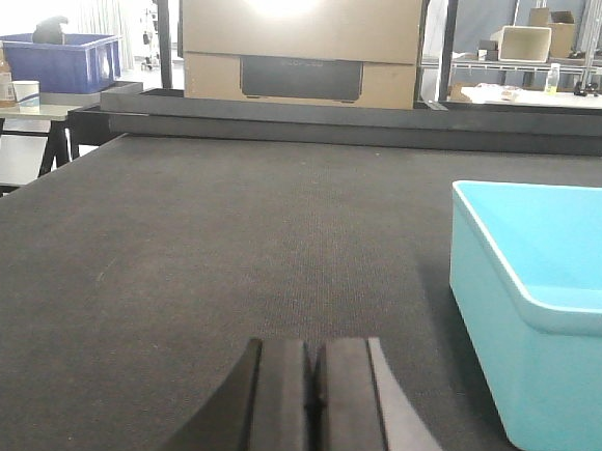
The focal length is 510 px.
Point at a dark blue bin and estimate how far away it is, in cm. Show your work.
Pixel: (61, 57)
Edges: (55, 44), (55, 93)
Size in the image = 93 - 44 = 49 px
Real size ~ 13.7 cm
Depth = focal length * real size / size in the image = 510 * 13.7 / 49 = 142.6 cm
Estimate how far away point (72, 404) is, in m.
0.320
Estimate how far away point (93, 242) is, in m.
0.545
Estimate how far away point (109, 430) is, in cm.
30.2
